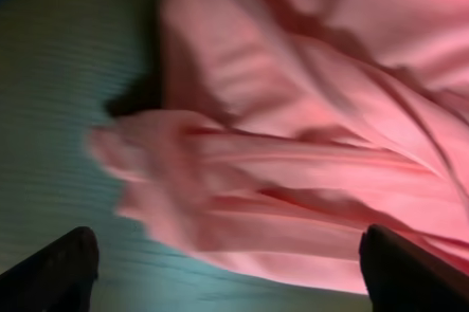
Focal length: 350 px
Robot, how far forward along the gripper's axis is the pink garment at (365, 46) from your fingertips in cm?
9.4
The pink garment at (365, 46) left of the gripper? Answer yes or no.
No.
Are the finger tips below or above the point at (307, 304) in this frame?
Above.
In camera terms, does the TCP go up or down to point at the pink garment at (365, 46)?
up
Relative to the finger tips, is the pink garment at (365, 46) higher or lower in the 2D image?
Higher.
